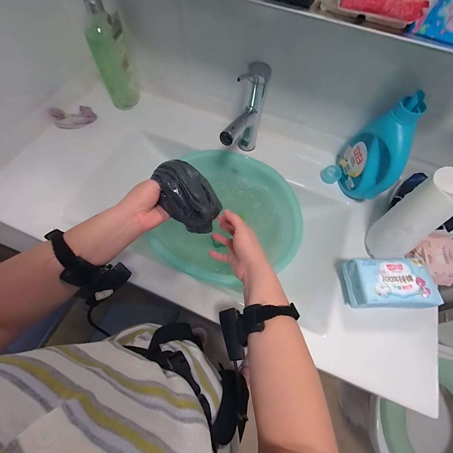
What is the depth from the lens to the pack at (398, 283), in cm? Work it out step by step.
Opposite edges: (344, 285), (436, 285)
Real size parallel to the image plane: about 17.3 cm
Size in pixels = 436 - 344 = 92 px
Focal length: about 230 px
Distance from the camera = focal length * real size / size in pixels = 230 * 17.3 / 92 = 43.2 cm
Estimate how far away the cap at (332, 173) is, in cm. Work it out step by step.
Opposite edges: (320, 174), (341, 174)
Real size parallel to the image plane: about 5.6 cm
Size in pixels = 341 - 320 = 21 px
Distance from the camera = focal length * real size / size in pixels = 230 * 5.6 / 21 = 61.3 cm
